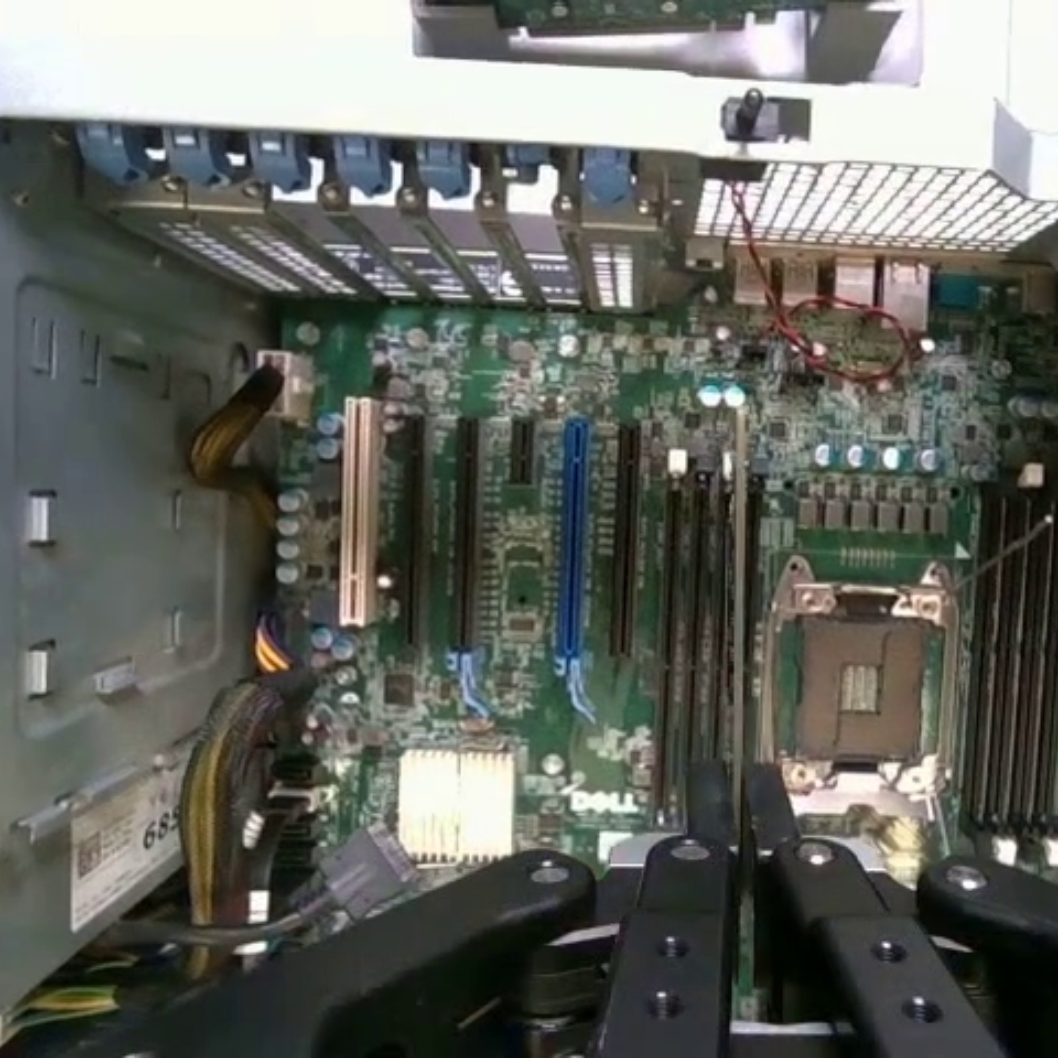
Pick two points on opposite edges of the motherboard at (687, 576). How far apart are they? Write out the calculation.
True size ≈ 28.0 cm
Endpoints: (276, 580), (988, 574)
Size in pixels = sqrt((988 - 276)^2 + (580 - 574)^2) = 712 px
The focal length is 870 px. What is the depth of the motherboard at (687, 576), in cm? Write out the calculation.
Distance = focal length * true size / size in pixels = 870 * 28.0 / 712 = 34.2 cm
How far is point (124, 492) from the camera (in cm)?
25.2
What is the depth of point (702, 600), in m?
0.34
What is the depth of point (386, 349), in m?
0.34
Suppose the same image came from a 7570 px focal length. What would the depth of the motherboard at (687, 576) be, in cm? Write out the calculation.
Distance = focal length * true size / size in pixels = 7570 * 28.0 / 712 = 297.7 cm
